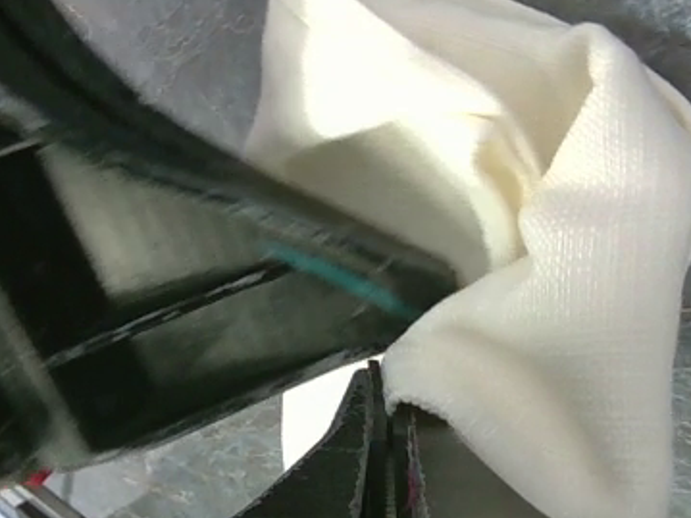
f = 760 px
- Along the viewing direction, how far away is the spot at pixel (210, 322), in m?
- It's 0.150 metres away.
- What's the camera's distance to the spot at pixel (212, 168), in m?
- 0.144 metres.
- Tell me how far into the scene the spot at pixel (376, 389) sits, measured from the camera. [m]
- It's roughly 0.131 metres from the lens.
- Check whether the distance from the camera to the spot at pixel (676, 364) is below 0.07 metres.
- No.
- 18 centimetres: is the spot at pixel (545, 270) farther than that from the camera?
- No.
